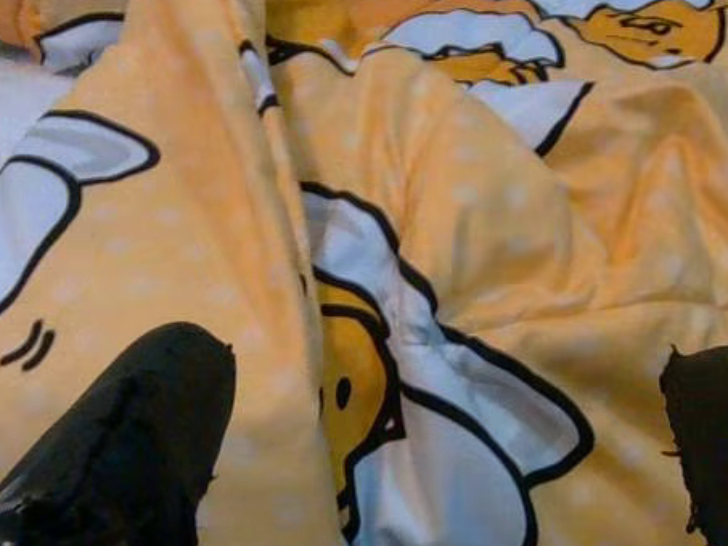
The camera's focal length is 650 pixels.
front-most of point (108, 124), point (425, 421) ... point (425, 421)
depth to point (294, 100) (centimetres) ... 36.0
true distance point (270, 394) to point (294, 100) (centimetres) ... 18.9
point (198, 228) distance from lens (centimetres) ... 28.6
